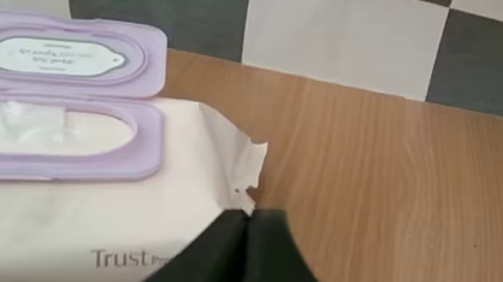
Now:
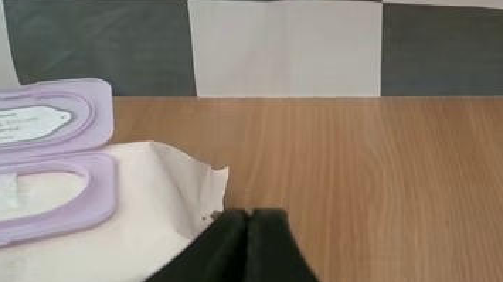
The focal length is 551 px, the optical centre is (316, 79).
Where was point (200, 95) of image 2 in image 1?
[244, 62]
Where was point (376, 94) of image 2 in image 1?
[421, 98]
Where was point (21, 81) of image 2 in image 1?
[75, 13]
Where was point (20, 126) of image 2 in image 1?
[73, 60]
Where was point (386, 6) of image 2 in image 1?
[452, 12]
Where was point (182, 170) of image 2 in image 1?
[225, 138]
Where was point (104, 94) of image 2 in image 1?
[159, 44]
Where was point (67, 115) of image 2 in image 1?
[120, 58]
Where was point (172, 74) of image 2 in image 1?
[222, 35]
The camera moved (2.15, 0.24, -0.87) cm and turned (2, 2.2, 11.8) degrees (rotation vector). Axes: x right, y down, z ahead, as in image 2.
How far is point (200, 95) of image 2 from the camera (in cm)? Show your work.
In image 1: (244, 62)
Lens distortion: small
Corrected for the turn = (244, 62) rotated by (-2, -2.2, -11.8) degrees = (223, 98)
Parallax in x = 223 - 200 = 23 px
Pixels from centre = 223 - 316 = -93 px
Depth = (focal length * move right - pixels from centre * move ahead) / parallax = (551 * 2.15 - (-93) * (-0.87)) / 23 = (1184.65 - 80.91) / 23 = 1103.74 / 23 = 48.0 cm
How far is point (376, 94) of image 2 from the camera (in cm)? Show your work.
In image 1: (421, 98)
Lens distortion: small
Corrected for the turn = (421, 98) rotated by (-2, -2.2, -11.8) degrees = (403, 97)
Parallax in x = 403 - 376 = 27 px
Pixels from centre = 403 - 316 = 87 px
Depth = (focal length * move right - pixels from centre * move ahead) / parallax = (551 * 2.15 - 87 * (-0.87)) / 27 = (1184.65 - (-75.69)) / 27 = 1260.34 / 27 = 46.7 cm
